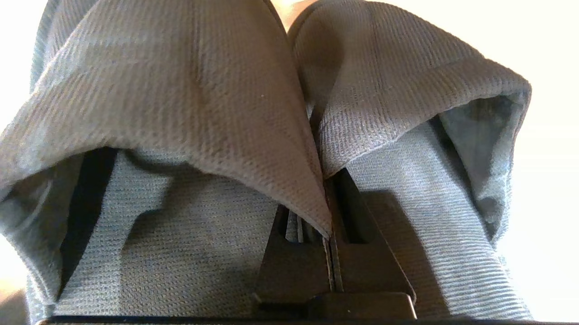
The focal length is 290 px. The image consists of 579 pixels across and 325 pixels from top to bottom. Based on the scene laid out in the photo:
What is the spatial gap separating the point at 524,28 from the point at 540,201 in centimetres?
18.6

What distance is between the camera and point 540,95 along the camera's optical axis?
0.285 metres

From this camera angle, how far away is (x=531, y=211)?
1.063 ft

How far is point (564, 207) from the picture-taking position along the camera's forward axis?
1.045 feet

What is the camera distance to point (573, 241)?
32.9cm

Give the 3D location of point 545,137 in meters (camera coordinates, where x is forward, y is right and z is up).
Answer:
(0.298, 0.267, 0.025)

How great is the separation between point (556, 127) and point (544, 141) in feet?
0.053

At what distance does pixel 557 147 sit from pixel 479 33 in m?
0.148

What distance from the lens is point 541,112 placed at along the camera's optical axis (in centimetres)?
29.0

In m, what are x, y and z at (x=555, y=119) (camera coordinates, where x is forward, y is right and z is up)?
(0.291, 0.270, 0.043)

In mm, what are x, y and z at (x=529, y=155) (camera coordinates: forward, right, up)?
(305, 255, 6)

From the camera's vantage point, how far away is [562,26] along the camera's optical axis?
26.7 centimetres

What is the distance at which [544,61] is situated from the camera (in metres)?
0.277

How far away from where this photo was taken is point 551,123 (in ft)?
0.962

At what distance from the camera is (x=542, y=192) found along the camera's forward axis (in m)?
0.317
